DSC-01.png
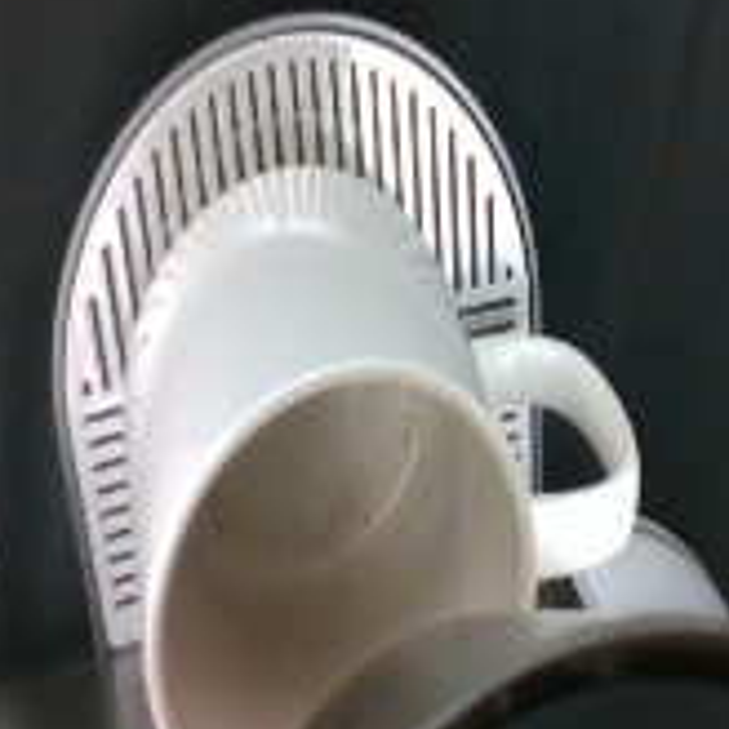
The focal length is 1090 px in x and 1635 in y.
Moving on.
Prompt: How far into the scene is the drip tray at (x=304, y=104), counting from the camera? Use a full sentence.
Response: From the viewpoint of this photo, the drip tray at (x=304, y=104) is 31 cm away.

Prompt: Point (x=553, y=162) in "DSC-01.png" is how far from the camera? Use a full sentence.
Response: Looking through the camera, point (x=553, y=162) in "DSC-01.png" is about 36 cm away.

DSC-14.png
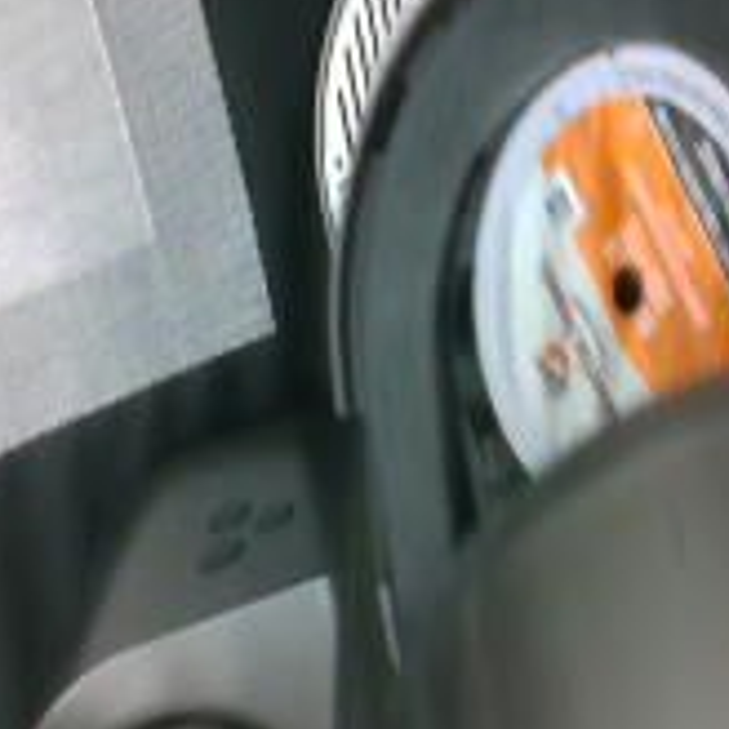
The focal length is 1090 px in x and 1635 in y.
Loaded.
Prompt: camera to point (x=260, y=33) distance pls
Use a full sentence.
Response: Point (x=260, y=33) has a depth from the camera of 45 cm.

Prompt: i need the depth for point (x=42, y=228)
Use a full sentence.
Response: Point (x=42, y=228) appears at a camera distance of 47 cm.

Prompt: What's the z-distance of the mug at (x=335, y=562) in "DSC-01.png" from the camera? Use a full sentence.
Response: The depth of the mug at (x=335, y=562) in "DSC-01.png" is 35 cm.

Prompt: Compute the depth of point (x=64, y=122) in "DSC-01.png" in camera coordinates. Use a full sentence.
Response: In camera coordinates, point (x=64, y=122) in "DSC-01.png" has a depth of 32 cm.

